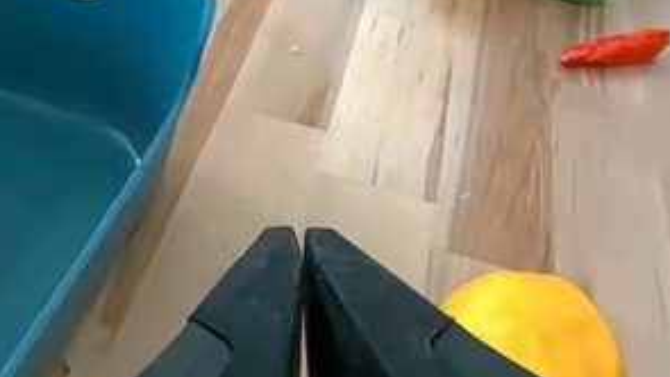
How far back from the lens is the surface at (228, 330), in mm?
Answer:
72 mm
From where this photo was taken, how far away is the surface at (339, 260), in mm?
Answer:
92 mm
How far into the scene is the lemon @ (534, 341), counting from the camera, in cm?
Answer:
18.6 cm
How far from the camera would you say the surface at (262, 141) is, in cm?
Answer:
28.8 cm
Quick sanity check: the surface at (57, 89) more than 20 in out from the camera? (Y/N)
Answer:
N
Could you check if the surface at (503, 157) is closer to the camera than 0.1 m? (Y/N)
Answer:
N
